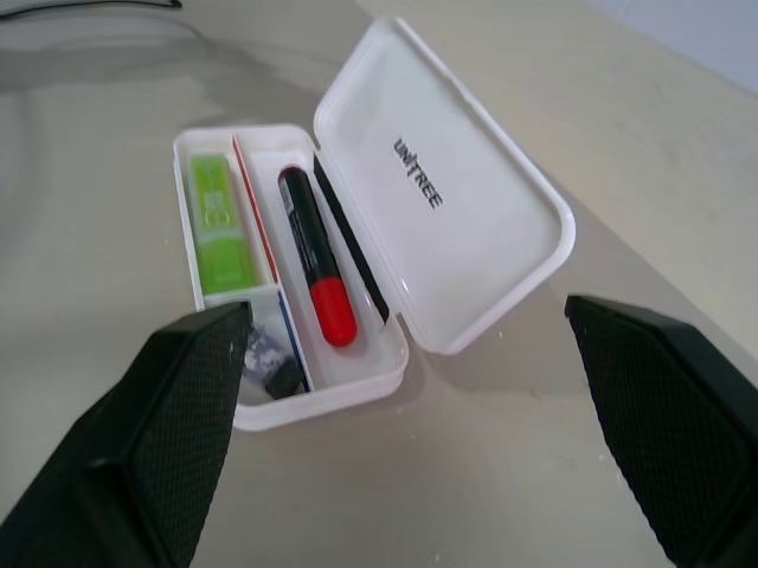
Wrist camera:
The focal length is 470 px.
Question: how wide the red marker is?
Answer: approx. 17 millimetres

